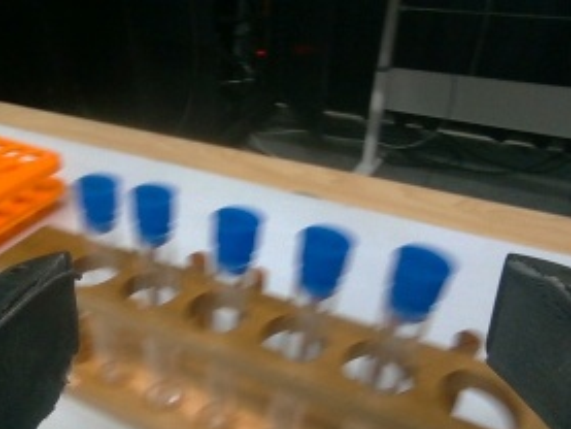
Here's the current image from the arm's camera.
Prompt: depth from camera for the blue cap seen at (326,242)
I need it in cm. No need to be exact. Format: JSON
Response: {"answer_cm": 13}

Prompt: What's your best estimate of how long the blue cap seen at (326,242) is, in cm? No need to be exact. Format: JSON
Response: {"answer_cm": 2}

